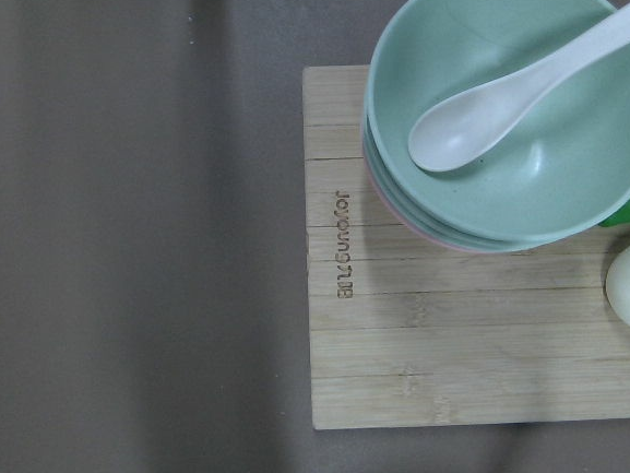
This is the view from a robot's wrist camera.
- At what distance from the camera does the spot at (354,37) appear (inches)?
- 13.8 inches
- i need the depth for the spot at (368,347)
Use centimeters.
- 32.6 centimeters
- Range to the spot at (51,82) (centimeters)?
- 35.5 centimeters
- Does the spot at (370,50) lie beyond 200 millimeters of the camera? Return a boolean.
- True
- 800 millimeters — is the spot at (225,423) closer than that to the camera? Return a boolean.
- True
